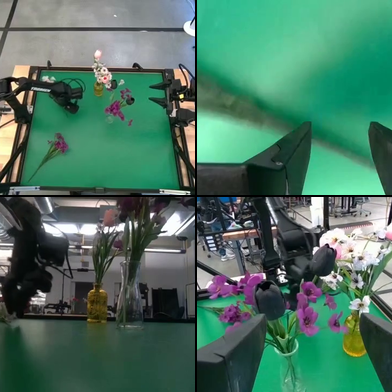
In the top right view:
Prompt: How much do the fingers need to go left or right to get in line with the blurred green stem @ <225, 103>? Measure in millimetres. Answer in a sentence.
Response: Centering the tool tip on the blurred green stem @ <225, 103> calls for a sideways translation of 82 mm left.

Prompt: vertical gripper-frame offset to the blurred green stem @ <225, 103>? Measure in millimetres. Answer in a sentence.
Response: On the wrist cam picture, the blurred green stem @ <225, 103> is away from where the fingers aim, vertically, by 6 mm up.

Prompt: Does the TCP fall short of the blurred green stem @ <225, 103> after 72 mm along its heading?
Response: No.

